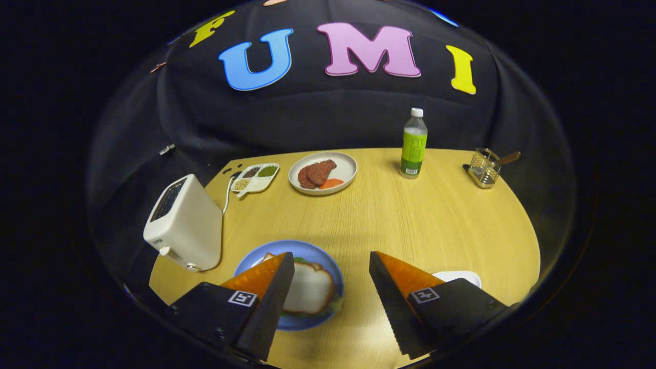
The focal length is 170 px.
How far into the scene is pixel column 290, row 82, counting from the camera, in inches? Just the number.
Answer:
18.4
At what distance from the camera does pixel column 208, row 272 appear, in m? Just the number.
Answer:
0.266
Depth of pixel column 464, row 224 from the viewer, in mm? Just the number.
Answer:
287
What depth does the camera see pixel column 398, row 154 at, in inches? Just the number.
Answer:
21.8
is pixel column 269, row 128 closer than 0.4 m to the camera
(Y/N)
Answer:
N.
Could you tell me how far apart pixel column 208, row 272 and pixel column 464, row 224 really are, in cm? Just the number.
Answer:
60.2
